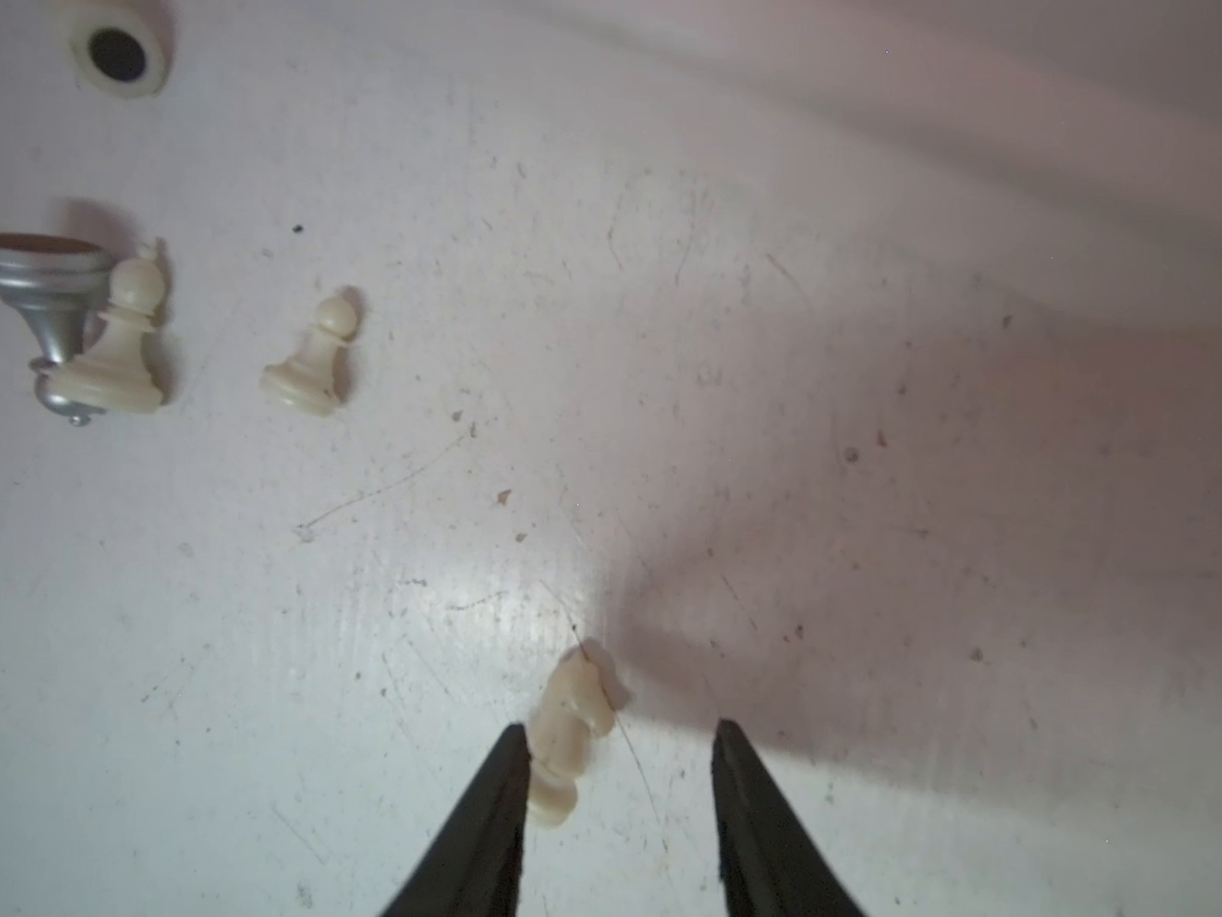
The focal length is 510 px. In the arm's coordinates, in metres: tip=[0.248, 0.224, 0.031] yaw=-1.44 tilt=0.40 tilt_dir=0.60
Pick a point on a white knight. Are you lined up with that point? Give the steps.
White knight: pixel (575, 733)
Where the gripper would land: (648, 675)
Gap right in the picture: about -0.015 m
Gap up in the picture: about -0.010 m
Picture right, in the arm's axes = (cos(yaw), sin(yaw)) = (cos(-1.44), sin(-1.44)) = (0.130, -0.991)
Picture up, in the arm's axes = (-sin(yaw), cos(yaw)) = (0.991, 0.130)
Move = gap right * picture right + gap up * picture up = -0.015 * (0.130, -0.991) + (-0.010) * (0.991, 0.130) = (-0.012, 0.014) m
New position = tip + move = (0.248, 0.224) + (-0.012, 0.014) = (0.236, 0.238) m
Distance to move = sqrt((-0.012)^2 + 0.014^2) = 0.018 m
Lined up (within 0.02 m)? 0.018 < 0.02, so yes
